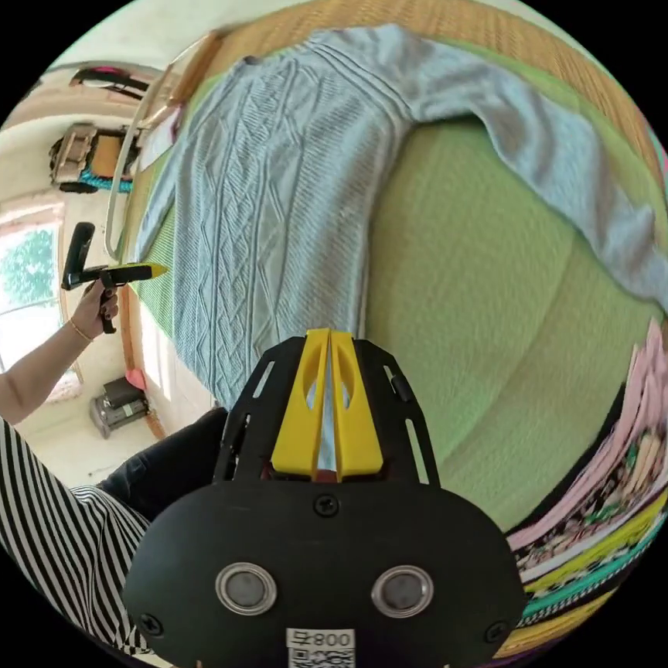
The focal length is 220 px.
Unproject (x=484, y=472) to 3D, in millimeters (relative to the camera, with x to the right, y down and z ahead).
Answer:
(182, 163, 191)

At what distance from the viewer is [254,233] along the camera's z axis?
261 millimetres

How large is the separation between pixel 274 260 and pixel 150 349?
3023 millimetres

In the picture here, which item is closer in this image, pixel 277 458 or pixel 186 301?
pixel 277 458

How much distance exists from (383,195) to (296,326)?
17.3cm

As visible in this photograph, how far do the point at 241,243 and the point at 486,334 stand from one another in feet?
1.046

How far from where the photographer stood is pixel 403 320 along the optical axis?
209mm

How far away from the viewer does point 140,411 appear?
110.93 inches

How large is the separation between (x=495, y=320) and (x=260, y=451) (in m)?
0.215

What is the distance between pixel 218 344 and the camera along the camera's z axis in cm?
33.5

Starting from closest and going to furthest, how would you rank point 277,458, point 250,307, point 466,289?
point 277,458
point 466,289
point 250,307

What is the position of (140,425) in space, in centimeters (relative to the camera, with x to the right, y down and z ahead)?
(-359.4, 168.4, 283.5)

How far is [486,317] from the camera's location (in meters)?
0.176

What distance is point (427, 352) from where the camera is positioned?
20.3cm

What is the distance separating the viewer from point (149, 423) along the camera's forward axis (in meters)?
2.881

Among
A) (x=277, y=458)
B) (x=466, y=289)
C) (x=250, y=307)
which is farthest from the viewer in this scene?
(x=250, y=307)

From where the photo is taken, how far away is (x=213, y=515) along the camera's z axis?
0.038 metres

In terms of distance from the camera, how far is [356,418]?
7.3 centimetres

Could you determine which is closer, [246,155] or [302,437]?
[302,437]

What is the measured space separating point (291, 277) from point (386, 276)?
0.357 ft

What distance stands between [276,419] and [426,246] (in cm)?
19.8

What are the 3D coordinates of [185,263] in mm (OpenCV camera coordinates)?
(-285, -138, 350)
